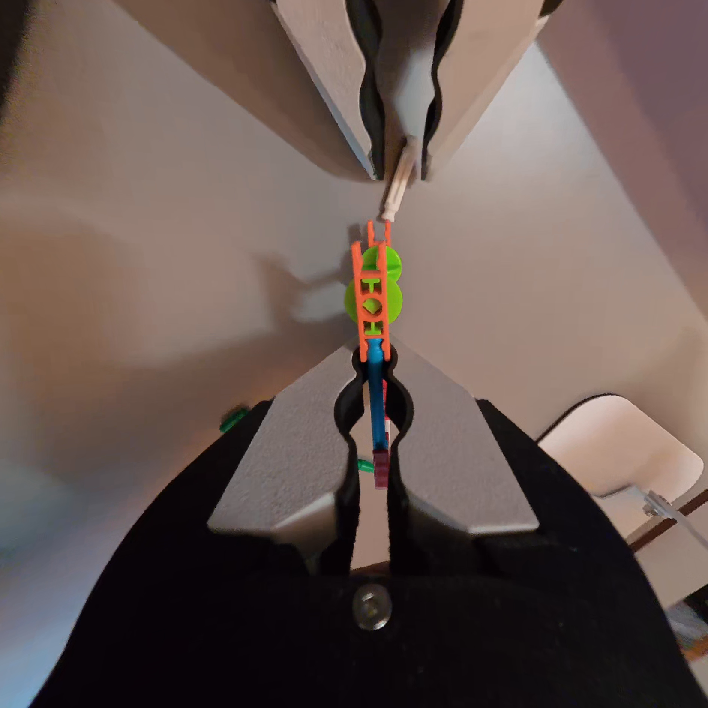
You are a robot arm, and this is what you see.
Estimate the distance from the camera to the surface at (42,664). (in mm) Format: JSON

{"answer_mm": 278}

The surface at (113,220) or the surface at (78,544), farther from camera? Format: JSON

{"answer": "surface at (78,544)"}

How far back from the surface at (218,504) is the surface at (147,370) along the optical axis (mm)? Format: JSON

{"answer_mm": 112}

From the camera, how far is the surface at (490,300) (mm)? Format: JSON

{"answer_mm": 182}

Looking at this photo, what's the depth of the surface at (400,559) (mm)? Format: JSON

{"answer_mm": 78}

